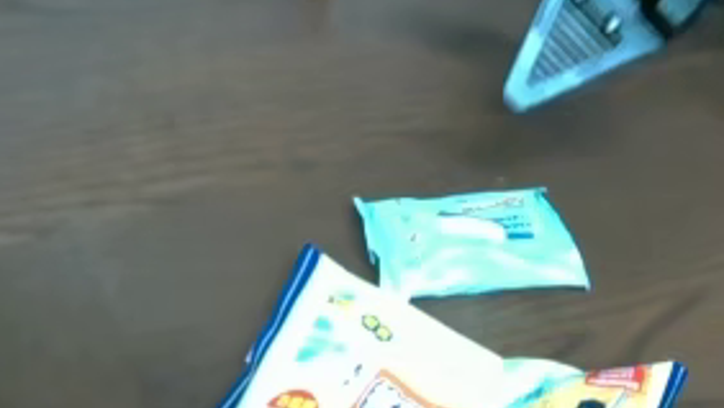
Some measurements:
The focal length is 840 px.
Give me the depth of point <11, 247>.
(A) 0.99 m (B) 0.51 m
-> B
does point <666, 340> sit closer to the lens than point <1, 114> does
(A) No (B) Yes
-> B
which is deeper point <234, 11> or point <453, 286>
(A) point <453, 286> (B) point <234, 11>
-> B
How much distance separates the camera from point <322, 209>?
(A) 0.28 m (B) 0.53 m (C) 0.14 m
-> B
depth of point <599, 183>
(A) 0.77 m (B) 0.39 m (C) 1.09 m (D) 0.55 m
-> D
